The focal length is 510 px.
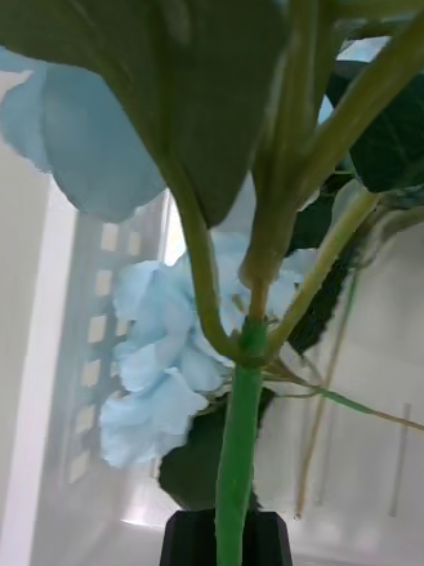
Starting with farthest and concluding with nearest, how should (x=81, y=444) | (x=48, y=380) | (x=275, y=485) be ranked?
(x=275, y=485), (x=81, y=444), (x=48, y=380)

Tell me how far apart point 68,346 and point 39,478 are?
0.063 m

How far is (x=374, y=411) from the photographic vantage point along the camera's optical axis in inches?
12.74

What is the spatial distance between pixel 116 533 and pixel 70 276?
187 millimetres

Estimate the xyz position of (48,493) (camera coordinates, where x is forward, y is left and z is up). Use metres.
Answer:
(0.250, 0.080, -0.103)

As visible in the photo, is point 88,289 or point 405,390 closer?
point 88,289

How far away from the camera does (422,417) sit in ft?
1.057

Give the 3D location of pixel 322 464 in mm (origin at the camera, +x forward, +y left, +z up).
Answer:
(328, -72, -118)

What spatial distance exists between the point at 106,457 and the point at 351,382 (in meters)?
0.160

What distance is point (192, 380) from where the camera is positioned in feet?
0.853

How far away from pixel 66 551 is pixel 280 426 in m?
0.145

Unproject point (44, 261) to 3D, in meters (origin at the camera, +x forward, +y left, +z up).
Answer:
(0.241, 0.079, 0.010)

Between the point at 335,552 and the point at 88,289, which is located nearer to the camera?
the point at 88,289

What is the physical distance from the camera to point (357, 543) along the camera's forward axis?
0.325m

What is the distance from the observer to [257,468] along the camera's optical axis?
33.2cm

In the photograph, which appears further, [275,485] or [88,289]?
[275,485]

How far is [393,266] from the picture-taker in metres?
0.324

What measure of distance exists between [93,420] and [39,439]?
5.5 centimetres

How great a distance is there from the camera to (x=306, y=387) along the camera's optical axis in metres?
0.329

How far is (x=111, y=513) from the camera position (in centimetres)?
33.2

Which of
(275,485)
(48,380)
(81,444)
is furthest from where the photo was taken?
(275,485)

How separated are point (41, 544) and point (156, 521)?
104 mm

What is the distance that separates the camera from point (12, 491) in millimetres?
241
